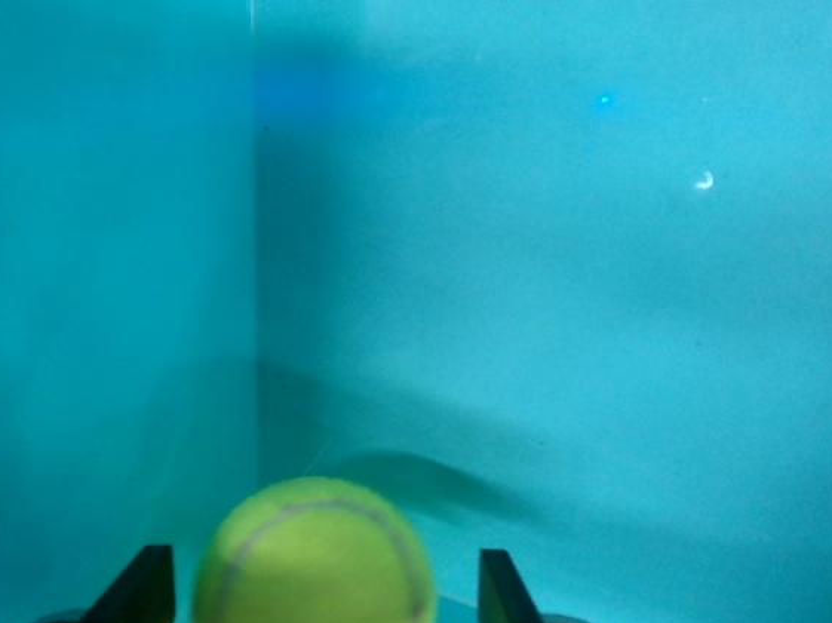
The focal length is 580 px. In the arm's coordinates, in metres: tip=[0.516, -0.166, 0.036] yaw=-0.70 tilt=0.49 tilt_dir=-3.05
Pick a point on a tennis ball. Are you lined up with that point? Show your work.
Tennis ball: at (316, 600)
Spot straight below the gripper: (330, 567)
Offset right in the picture ≈ 0.006 m (measured in the arm's xy plane; from this camera angle, the point appears left of the landing spot)
Offset up in the picture ≈ 0.013 m (measured in the arm's xy plane; from this camera angle, the point appears below the landing spot)
Picture right, in the arm's axes = (cos(yaw), sin(yaw)) = (cos(-0.70), sin(-0.70)) = (0.765, -0.644)
Picture up, in the arm's axes = (-sin(yaw), cos(yaw)) = (0.644, 0.765)
Move = offset right · picture right + offset up · picture up = 0.006 · (0.765, -0.644) + 0.013 · (0.644, 0.765) = (0.013, 0.006) m
New position = tip + move = (0.516, -0.166) + (0.013, 0.006) = (0.529, -0.160) m
Length of the move = √(0.013² + 0.006²) = 0.014 m
Lined up (within 0.02 m)? 0.014 < 0.02, so yes
